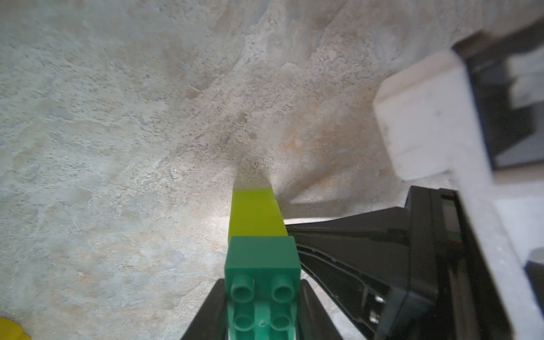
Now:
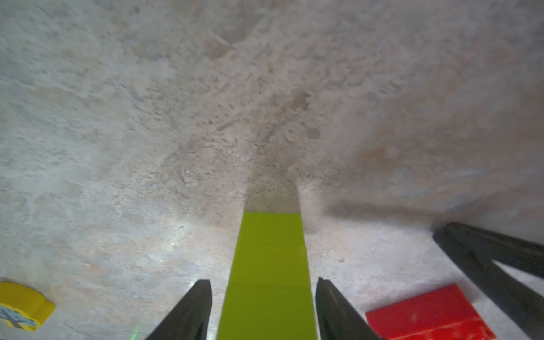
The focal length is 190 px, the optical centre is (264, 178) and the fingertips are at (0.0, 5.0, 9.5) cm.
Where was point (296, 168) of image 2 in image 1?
[246, 159]
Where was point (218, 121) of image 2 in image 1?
[195, 133]
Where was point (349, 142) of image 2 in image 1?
[274, 139]
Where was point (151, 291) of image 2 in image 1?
[140, 293]
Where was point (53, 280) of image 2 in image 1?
[39, 301]
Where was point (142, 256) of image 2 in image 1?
[135, 253]
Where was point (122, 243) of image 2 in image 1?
[118, 242]
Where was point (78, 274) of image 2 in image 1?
[68, 287]
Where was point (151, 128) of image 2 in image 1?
[151, 142]
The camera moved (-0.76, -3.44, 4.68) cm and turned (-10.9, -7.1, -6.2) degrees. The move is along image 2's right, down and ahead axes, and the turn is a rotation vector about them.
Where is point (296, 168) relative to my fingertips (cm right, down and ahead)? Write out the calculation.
In image 1: (246, 159)
Lens distortion: small
With the camera's turn undone = (246, 159) rotated by (10.9, 7.1, 6.2) degrees = (274, 121)
Shift in y = 121 - 168 = -47 px
Pixels from centre = 121 - 178 = -57 px
Depth = (focal length · move down - pixels from centre · move ahead) / shift = (190 · (-3.44) - (-57) · 4.68) / (-47) = (-653.6 - (-266.76)) / (-47) = -386.84 / (-47) = 8.2 cm
Right of the camera = (x - centre x) · depth / focal length = (296 - 264) · 8.2 / 190 = 1.4 cm
Down from the camera = (y - centre y) · depth / focal length = (168 - 178) · 8.2 / 190 = -0.4 cm
Offset = (right, down, depth) - fingertips = (1.4, -0.4, 8.2) - (0.0, 5.0, 9.5) = (1.4, -5.4, -1.3) cm
Is that point where the fingertips would close? no
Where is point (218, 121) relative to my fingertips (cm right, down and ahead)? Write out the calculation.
In image 1: (195, 133)
Lens distortion: small
With the camera's turn undone = (195, 133) rotated by (10.9, 7.1, 6.2) degrees = (224, 89)
Shift in y = 89 - 121 = -32 px
Pixels from centre = 89 - 178 = -89 px
Depth = (focal length · move down - pixels from centre · move ahead) / shift = (190 · (-3.44) - (-89) · 4.68) / (-32) = (-653.6 - (-416.52)) / (-32) = -237.08 / (-32) = 7.4 cm
Right of the camera = (x - centre x) · depth / focal length = (218 - 264) · 7.4 / 190 = -1.8 cm
Down from the camera = (y - centre y) · depth / focal length = (121 - 178) · 7.4 / 190 = -2.2 cm
Offset = (right, down, depth) - fingertips = (-1.8, -2.2, 7.4) - (0.0, 5.0, 9.5) = (-1.8, -7.2, -2.1) cm
Is that point where the fingertips would close? no
